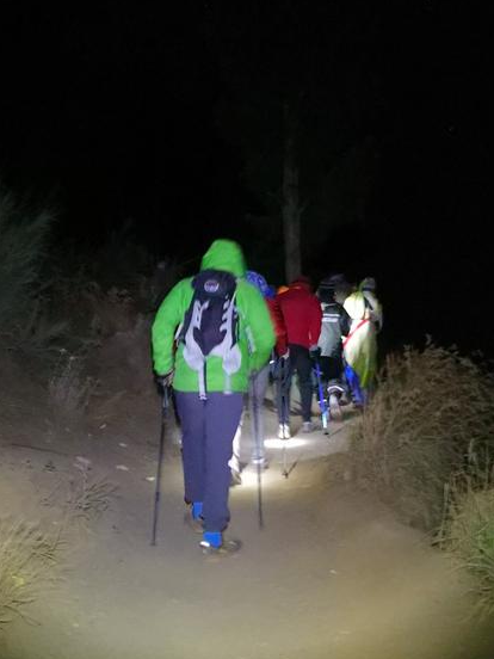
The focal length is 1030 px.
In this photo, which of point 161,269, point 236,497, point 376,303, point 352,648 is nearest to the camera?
point 352,648

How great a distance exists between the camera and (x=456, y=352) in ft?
31.3

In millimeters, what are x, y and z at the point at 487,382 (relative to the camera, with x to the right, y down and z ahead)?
(2126, 468, 9199)

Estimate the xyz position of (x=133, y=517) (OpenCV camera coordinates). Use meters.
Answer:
(-0.87, 1.44, 7.88)

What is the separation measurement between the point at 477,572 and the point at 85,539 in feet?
8.53

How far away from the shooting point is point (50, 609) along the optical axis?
226 inches

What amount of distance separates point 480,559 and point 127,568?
2.27 m

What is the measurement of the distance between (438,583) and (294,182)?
16554 millimetres

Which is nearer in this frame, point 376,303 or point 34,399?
point 34,399

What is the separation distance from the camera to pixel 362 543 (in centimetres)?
724

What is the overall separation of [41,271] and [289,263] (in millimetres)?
9008

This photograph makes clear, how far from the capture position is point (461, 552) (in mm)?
6059

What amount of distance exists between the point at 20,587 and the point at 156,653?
821 mm

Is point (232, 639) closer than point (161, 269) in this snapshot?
Yes

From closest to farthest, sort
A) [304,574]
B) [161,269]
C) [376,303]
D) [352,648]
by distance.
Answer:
[352,648] → [304,574] → [376,303] → [161,269]

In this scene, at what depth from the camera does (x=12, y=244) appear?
10.5m

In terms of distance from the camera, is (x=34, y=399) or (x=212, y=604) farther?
(x=34, y=399)

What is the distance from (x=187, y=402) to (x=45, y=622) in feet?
6.43

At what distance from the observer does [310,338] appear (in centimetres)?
1179

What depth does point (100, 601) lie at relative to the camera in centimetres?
607

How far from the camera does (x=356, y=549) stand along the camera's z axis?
283 inches

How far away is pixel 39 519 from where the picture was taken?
668cm

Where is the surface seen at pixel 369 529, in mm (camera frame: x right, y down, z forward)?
(873, 1429, 7437)
